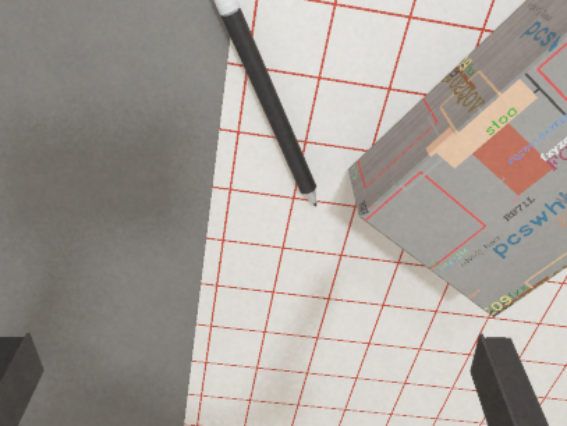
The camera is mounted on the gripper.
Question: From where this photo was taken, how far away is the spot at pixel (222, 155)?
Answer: 214 mm.

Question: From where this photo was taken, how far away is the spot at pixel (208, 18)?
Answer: 186 mm.

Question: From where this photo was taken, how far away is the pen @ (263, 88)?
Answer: 192 mm.

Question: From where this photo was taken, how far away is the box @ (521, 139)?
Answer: 174 mm.

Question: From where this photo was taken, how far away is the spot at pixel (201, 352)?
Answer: 276 mm.

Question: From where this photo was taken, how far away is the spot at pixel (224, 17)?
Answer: 178 mm.

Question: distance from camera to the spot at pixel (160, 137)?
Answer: 210 mm.

